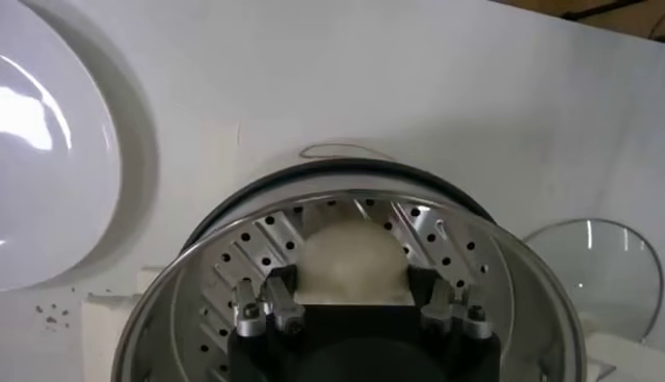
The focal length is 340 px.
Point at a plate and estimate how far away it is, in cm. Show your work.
Location: (58, 142)
Edge pixels: (60, 38), (60, 273)
Size in pixels = 273 - 38 = 235 px
True size ≈ 25.1 cm
Depth = focal length * true size / size in pixels = 340 * 25.1 / 235 = 36.3 cm
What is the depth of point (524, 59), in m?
0.383
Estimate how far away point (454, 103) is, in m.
0.389
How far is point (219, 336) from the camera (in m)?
0.280
